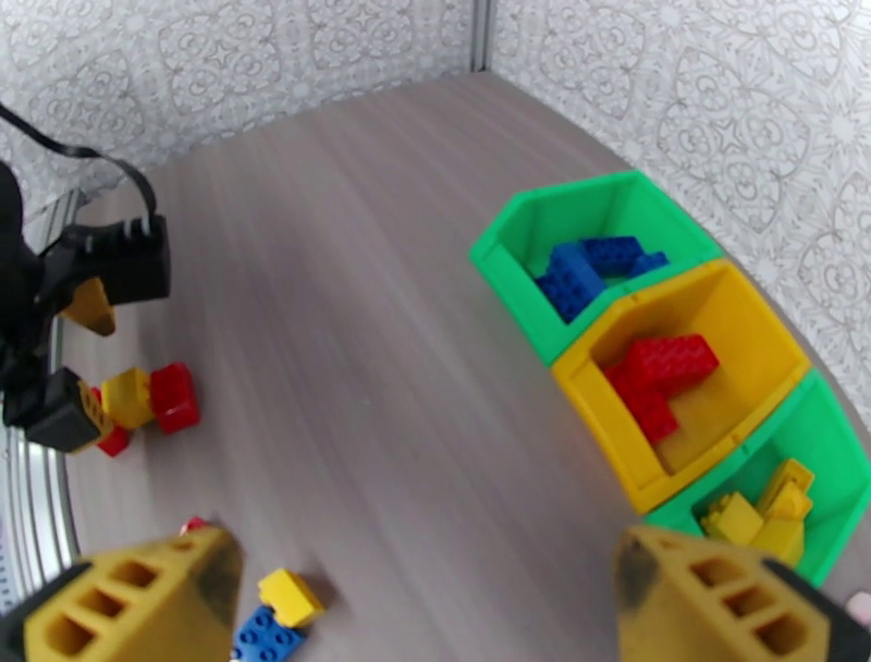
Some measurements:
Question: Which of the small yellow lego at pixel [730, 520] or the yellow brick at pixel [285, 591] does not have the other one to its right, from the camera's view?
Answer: the small yellow lego

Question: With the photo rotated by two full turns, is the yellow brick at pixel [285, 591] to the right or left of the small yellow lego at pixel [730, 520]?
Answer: left

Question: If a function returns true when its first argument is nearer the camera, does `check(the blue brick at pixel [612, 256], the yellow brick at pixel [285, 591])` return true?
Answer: no

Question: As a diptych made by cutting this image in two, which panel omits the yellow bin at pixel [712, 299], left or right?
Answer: left

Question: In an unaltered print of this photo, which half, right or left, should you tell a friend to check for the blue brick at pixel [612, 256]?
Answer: right

